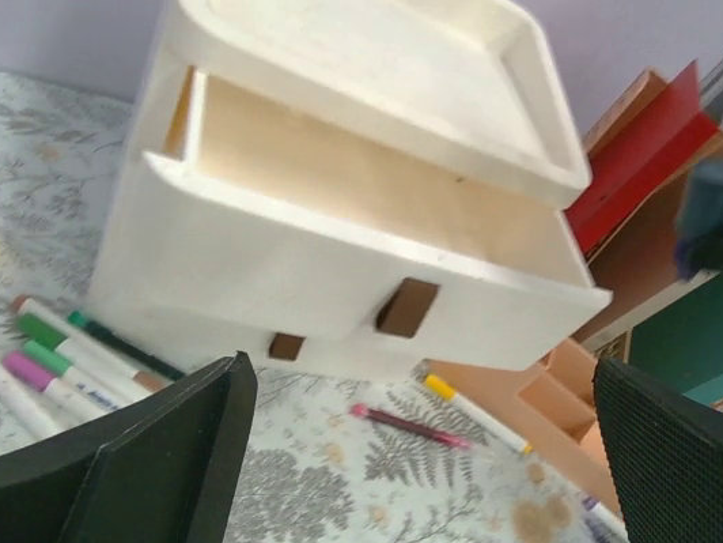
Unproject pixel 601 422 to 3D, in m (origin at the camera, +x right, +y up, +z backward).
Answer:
(0.058, -0.037, -0.134)

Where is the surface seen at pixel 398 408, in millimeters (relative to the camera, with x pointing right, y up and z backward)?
(34, -121, -512)

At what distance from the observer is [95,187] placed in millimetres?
521

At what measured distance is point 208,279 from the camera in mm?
275

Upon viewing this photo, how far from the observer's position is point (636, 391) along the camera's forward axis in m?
0.111

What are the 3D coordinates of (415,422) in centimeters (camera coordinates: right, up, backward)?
(4.9, -13.4, -51.1)

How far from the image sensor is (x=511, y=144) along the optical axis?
1.274 feet

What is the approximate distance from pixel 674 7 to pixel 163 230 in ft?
2.326

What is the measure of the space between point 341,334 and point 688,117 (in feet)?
1.102

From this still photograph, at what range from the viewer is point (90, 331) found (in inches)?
16.49

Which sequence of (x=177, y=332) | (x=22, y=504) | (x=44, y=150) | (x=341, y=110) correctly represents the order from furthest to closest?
(x=44, y=150) → (x=177, y=332) → (x=341, y=110) → (x=22, y=504)

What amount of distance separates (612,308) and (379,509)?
0.293 m

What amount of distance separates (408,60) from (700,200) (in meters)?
0.222

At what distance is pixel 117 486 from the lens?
88 millimetres

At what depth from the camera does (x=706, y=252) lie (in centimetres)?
23.9

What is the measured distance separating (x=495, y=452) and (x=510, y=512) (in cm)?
5.6

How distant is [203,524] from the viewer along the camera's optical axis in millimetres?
118

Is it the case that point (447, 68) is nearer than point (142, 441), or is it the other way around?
point (142, 441)

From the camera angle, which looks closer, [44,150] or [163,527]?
[163,527]

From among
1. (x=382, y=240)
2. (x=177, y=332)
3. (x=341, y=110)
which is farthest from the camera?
(x=177, y=332)

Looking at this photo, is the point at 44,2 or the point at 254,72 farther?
the point at 44,2

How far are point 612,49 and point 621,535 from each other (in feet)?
1.880

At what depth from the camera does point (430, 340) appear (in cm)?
33.1
